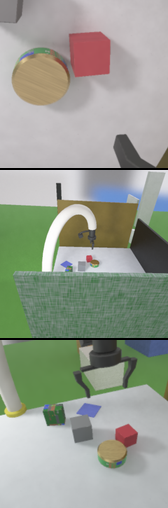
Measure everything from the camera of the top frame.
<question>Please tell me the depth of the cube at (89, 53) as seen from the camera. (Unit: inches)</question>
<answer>10.1 in</answer>
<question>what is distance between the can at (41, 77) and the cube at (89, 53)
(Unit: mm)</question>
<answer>75 mm</answer>
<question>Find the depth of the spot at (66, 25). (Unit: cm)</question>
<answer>28.0 cm</answer>
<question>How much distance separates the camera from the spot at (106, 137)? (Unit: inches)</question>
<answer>15.8 in</answer>
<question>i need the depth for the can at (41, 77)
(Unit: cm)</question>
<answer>27.2 cm</answer>
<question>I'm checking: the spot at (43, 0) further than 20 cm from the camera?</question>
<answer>yep</answer>
